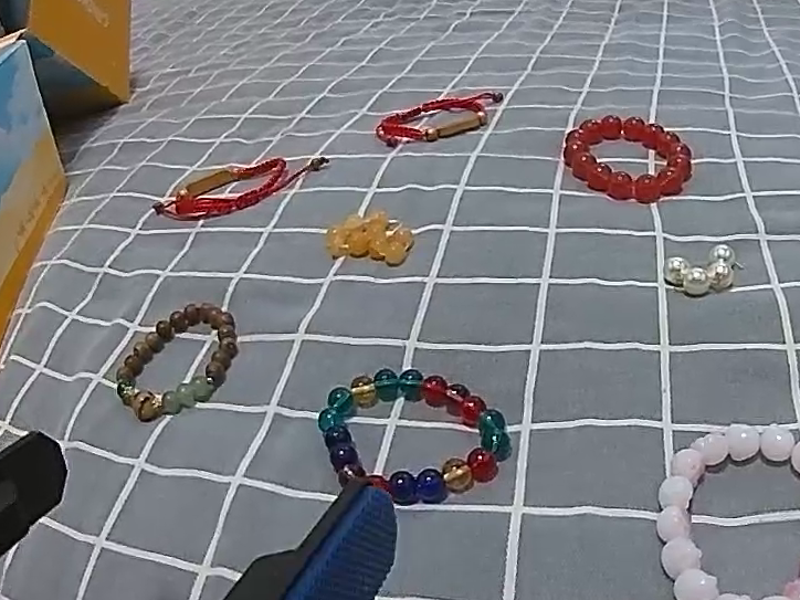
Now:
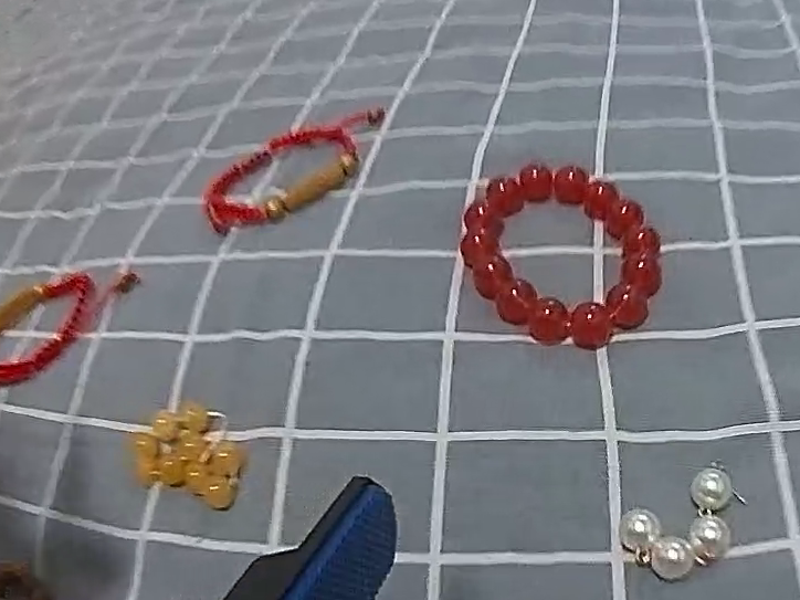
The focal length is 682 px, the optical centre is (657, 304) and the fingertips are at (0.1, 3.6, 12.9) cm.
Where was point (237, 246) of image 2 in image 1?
[405, 150]
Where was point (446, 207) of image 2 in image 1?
[552, 137]
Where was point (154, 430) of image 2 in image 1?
[343, 227]
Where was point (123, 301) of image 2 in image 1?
[314, 174]
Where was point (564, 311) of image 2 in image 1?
[630, 179]
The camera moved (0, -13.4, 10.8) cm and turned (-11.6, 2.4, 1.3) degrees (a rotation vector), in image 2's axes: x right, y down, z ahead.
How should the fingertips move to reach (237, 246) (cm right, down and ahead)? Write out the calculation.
Match in image 1: (405, 150)
Lens distortion: large, but it has little effect on this depth
Without the rotation = (405, 150) rotated by (11.6, -2.4, -1.3) degrees = (347, -2)
Disparity in y = -2 - 246 = -248 px
Pixels from centre = -2 - 304 = -306 px
Depth = (focal length * move down - pixels from centre * move ahead) / disparity = (682 * (-13.4) - (-306) * 10.8) / (-248) = (-9138.8 - (-3304.8)) / (-248) = -5834 / (-248) = 23.5 cm
Right of the camera ≈ -16.9 cm
Down from the camera ≈ -2.3 cm
From the fingertips = (right, down, depth) - fingertips = (-16.9, -2.3, 23.5) - (0.1, 3.6, 12.9) = (-17.0, -5.9, 10.6) cm
Would the fingertips close on that exact spot? no
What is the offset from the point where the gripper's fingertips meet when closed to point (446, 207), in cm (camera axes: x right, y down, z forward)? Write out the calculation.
Match in image 1: (552, 137)
Lens distortion: small
Without the rotation = (552, 137) rotated by (11.6, -2.4, -1.3) degrees = (508, -18)
Disparity in y = -18 - 207 = -225 px
Pixels from centre = -18 - 304 = -322 px
Depth = (focal length * move down - pixels from centre * move ahead) / disparity = (682 * (-13.4) - (-322) * 10.8) / (-225) = (-9138.8 - (-3477.6)) / (-225) = -5661.2 / (-225) = 25.2 cm
Right of the camera ≈ -8.1 cm
Down from the camera ≈ -3.8 cm
From the fingertips = (right, down, depth) - fingertips = (-8.1, -3.8, 25.2) - (0.1, 3.6, 12.9) = (-8.2, -7.4, 12.3) cm
Would the fingertips close on that exact spot? no
